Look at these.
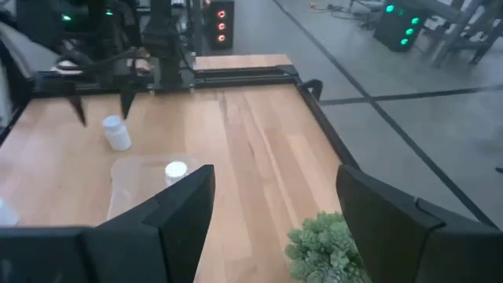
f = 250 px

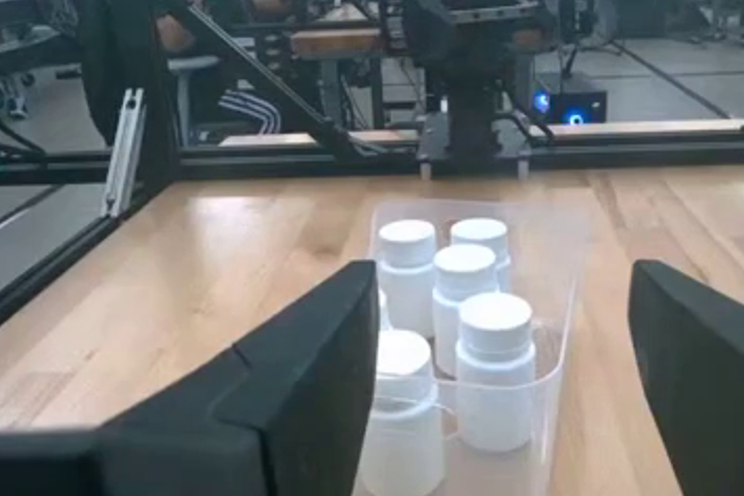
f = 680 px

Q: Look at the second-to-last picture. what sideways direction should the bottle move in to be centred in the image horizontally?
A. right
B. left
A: A. right
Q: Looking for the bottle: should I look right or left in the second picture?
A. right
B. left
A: A. right
